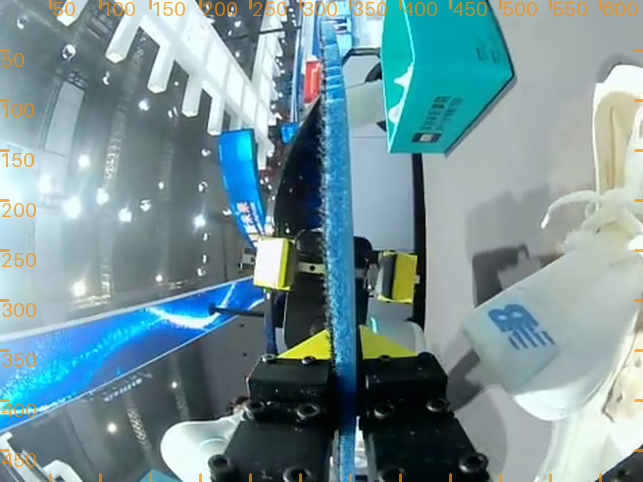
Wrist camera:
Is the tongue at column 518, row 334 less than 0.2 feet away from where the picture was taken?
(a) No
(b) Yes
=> (a)
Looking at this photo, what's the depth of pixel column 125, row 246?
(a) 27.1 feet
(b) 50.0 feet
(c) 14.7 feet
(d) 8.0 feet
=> (c)
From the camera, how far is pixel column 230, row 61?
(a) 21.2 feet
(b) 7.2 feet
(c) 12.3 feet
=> (a)
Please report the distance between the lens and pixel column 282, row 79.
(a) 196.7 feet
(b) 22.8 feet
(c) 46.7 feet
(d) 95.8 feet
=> (b)
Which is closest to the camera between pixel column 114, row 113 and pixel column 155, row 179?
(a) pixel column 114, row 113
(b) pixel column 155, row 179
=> (a)
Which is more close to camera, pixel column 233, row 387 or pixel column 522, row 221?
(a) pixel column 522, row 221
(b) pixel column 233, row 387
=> (a)
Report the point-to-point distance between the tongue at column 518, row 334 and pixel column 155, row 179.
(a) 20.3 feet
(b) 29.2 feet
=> (a)
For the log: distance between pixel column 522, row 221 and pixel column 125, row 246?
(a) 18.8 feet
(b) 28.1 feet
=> (a)
